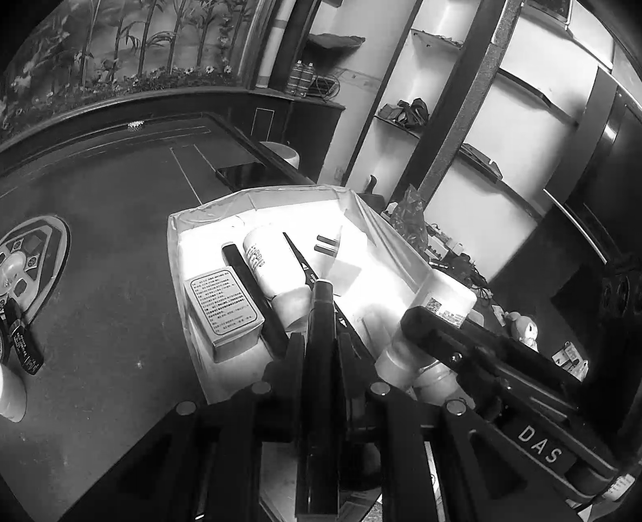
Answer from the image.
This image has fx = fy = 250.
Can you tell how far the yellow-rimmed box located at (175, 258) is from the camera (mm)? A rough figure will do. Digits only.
150

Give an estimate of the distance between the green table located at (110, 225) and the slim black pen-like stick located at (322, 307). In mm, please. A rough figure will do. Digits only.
244

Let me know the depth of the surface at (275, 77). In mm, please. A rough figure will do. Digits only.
1212

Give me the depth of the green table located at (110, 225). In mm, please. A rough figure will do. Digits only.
198

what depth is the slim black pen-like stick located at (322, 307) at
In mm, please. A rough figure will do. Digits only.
143

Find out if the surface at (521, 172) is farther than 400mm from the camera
yes

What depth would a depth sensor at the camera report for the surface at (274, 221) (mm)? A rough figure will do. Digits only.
226

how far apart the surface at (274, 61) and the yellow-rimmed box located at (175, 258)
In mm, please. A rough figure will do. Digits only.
1589

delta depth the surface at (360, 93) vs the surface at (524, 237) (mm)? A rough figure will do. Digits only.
411

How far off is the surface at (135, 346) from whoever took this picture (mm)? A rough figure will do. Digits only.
134

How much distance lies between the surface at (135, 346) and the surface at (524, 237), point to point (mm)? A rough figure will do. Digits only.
1321

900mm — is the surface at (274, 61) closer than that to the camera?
no

